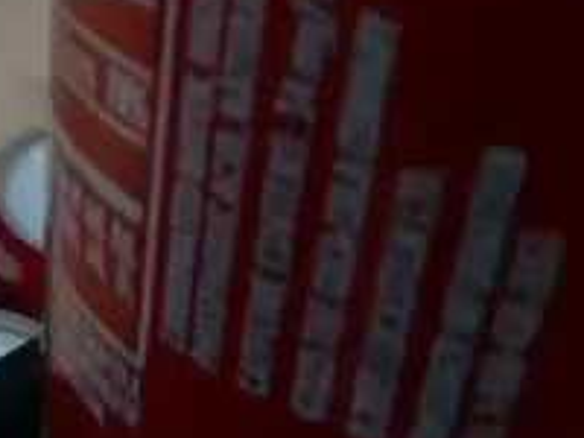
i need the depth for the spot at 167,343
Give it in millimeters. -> About 66 mm
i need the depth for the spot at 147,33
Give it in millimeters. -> About 60 mm
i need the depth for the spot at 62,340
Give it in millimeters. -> About 76 mm
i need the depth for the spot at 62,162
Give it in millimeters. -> About 71 mm
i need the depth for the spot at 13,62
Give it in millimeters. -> About 483 mm
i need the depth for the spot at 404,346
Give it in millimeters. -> About 60 mm
